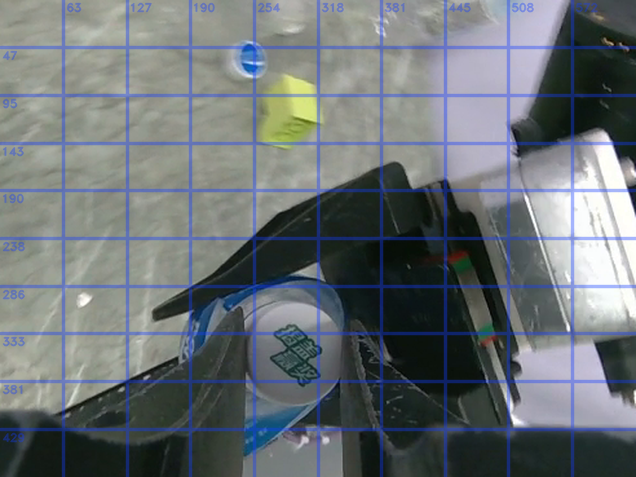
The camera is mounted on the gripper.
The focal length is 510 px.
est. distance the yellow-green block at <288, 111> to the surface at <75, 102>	6 inches
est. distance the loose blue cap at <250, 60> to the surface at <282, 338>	13 inches
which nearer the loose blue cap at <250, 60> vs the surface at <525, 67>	the loose blue cap at <250, 60>
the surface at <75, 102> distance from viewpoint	14 inches
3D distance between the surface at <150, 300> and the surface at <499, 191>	13 inches
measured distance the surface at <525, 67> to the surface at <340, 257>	17 inches
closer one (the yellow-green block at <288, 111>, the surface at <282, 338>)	the surface at <282, 338>
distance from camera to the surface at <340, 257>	8 inches
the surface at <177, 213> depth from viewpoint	16 inches
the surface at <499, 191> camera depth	4 inches
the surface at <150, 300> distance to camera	15 inches
